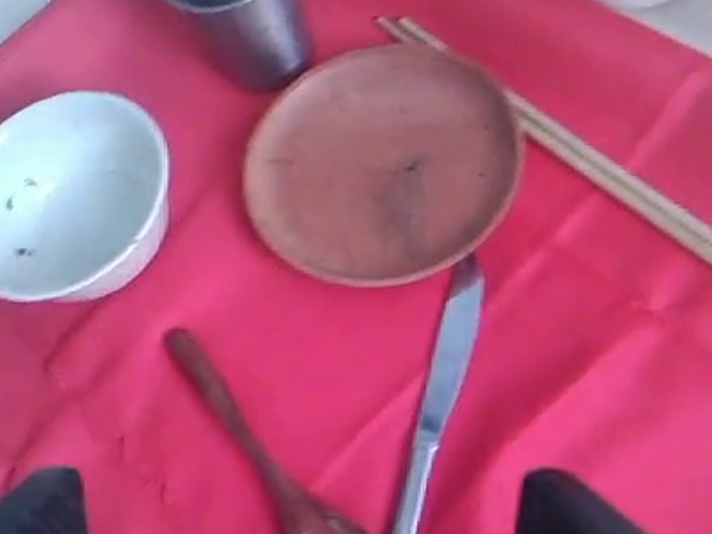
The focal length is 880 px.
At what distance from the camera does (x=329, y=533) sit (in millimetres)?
390

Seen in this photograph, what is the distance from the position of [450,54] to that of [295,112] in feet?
0.294

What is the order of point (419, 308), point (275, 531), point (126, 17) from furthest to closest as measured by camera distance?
point (126, 17), point (419, 308), point (275, 531)

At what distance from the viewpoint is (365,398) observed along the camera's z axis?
16.64 inches

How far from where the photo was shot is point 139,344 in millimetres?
464

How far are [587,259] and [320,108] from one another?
0.555 feet

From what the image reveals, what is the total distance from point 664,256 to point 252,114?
241mm

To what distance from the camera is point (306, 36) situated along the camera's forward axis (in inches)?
20.12

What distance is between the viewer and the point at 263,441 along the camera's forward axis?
1.393 feet

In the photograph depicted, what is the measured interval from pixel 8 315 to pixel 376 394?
0.220 metres

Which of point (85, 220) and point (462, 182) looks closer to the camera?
point (462, 182)

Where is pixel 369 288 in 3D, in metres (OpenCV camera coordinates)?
(0.007, 0.011, 0.449)

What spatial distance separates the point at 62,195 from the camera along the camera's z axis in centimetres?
51.3

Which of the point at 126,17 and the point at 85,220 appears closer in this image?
the point at 85,220

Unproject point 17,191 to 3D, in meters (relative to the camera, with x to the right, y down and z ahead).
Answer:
(-0.197, -0.044, 0.505)

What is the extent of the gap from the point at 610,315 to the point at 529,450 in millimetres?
74

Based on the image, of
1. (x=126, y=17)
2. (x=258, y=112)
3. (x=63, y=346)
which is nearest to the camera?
(x=63, y=346)

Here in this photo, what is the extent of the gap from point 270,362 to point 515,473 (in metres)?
0.131

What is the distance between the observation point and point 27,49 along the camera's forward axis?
571 millimetres

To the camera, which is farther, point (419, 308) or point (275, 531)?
point (419, 308)

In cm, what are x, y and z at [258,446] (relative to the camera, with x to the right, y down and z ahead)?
(-4.7, 8.6, 41.8)

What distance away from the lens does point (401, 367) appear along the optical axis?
42.6 cm

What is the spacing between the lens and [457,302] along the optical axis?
433 millimetres
